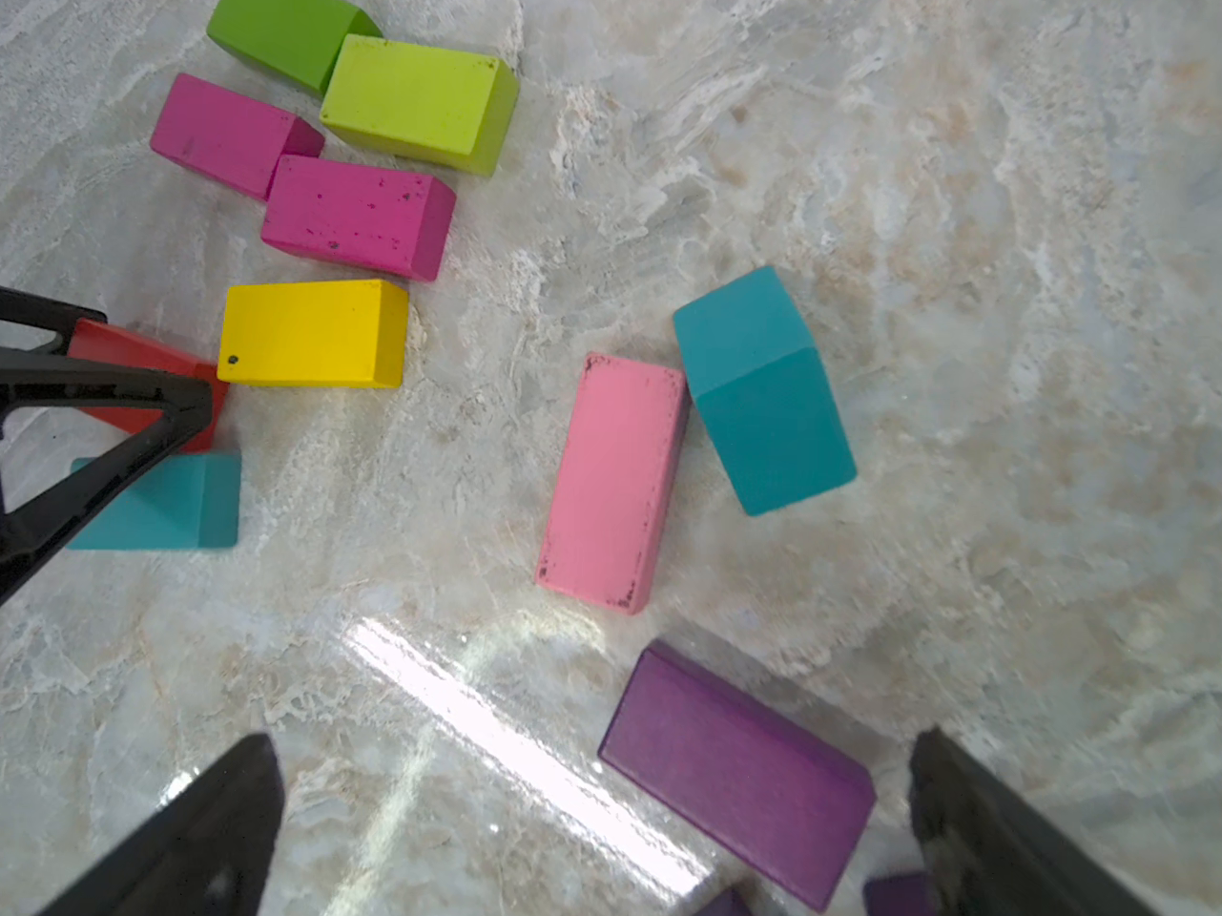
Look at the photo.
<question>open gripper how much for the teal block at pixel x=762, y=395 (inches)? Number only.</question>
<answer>1.2</answer>
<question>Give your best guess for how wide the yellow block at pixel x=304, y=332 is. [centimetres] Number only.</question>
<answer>3.1</answer>
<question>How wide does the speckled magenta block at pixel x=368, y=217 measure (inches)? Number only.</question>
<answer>1.2</answer>
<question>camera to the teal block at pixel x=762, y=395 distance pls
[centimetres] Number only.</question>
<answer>15.1</answer>
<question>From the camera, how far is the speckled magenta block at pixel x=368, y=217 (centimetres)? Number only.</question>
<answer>20.2</answer>
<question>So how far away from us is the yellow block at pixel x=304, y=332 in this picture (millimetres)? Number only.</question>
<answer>203</answer>
